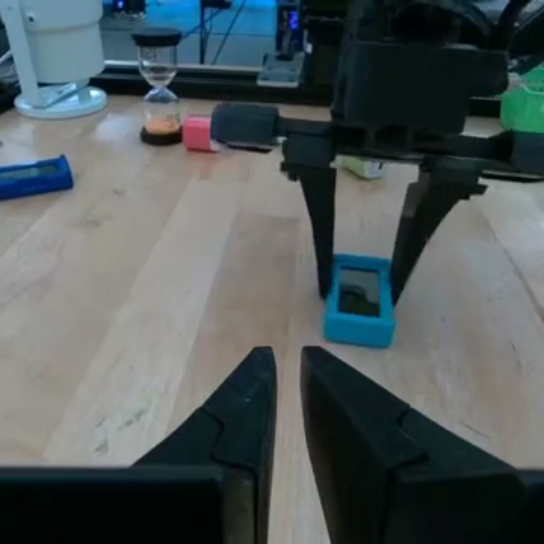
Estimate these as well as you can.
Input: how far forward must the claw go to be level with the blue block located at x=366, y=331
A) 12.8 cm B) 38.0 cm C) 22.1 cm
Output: A
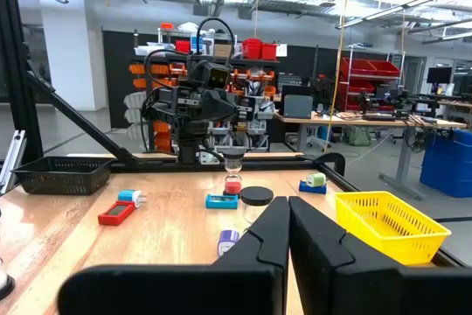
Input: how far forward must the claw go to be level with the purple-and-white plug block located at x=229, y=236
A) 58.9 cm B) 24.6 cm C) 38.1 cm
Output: B
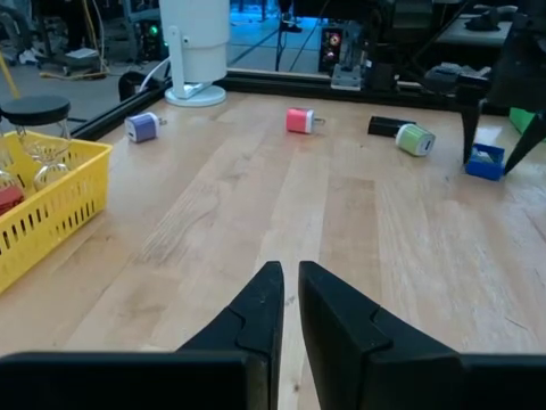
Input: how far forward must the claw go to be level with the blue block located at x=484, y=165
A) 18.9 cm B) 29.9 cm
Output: B
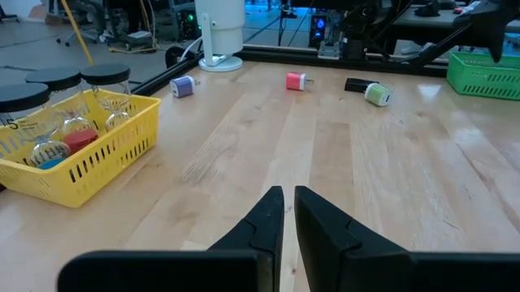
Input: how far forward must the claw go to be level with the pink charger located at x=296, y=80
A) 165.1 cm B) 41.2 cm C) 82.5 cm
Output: B
